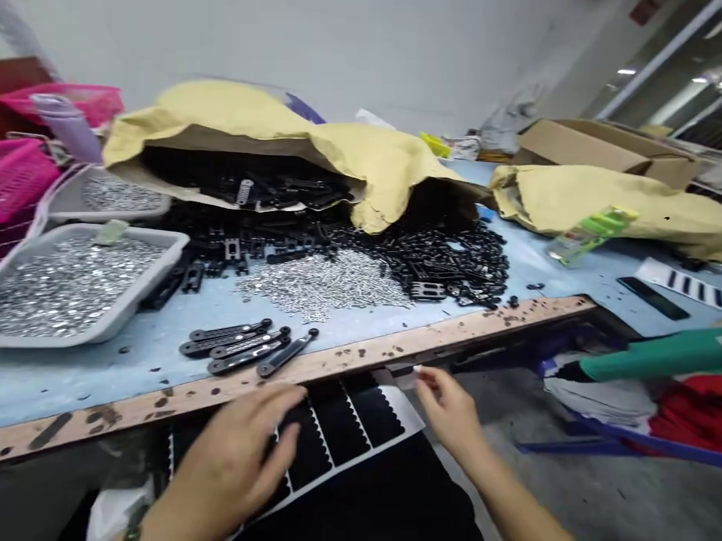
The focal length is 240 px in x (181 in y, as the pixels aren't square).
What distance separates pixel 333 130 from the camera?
614 mm

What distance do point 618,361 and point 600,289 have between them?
1.505 feet

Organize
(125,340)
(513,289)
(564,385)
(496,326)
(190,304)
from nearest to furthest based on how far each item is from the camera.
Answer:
(125,340) < (190,304) < (496,326) < (513,289) < (564,385)

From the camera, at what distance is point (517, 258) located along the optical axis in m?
0.625

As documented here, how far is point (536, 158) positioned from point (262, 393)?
1.572 metres

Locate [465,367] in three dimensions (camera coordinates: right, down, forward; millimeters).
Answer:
(458, 567, 1032)

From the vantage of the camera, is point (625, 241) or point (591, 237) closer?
point (591, 237)

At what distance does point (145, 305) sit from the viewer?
0.343 metres

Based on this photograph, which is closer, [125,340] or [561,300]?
[125,340]

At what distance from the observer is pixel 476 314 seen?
0.455 m

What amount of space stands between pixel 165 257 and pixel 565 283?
2.697ft

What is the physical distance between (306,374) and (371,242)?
37.7 cm

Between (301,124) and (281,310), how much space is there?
0.576 m

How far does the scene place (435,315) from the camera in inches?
17.04

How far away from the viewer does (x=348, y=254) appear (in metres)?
0.503

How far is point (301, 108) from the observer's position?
1.138 metres

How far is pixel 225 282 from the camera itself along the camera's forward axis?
40.7 cm

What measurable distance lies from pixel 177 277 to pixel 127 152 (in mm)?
254

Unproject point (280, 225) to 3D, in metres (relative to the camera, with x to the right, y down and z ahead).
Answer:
(-0.171, -0.128, 0.506)

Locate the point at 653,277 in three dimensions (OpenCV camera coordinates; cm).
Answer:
(79.7, 2.7, 63.8)

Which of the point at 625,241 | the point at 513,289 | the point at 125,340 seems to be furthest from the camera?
the point at 625,241

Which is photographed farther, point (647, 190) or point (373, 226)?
point (647, 190)

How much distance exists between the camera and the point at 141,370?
0.287 metres
